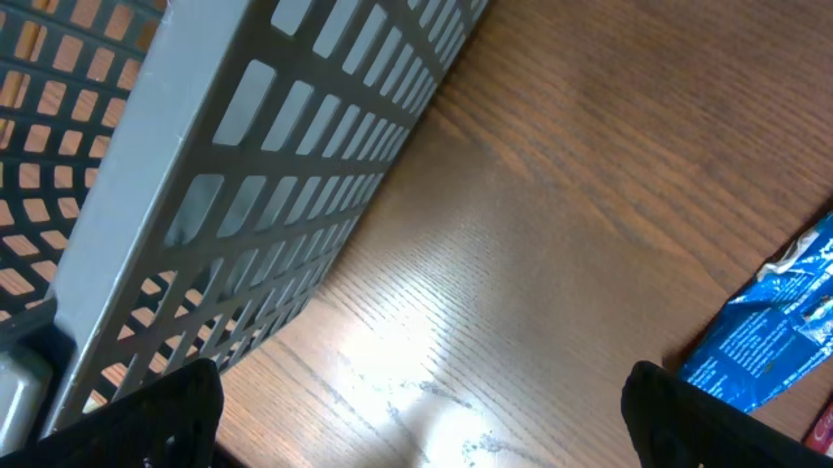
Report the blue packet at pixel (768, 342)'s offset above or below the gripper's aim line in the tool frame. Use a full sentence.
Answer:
The up/down offset of the blue packet at pixel (768, 342) from the tool axis, in the gripper's frame, is 113 millimetres down.
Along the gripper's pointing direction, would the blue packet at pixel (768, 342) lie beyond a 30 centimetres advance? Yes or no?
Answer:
no
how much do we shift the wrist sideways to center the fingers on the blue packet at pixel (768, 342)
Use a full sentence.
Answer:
The lateral shift required before the jaws line up with the blue packet at pixel (768, 342) is 230 millimetres to the right.
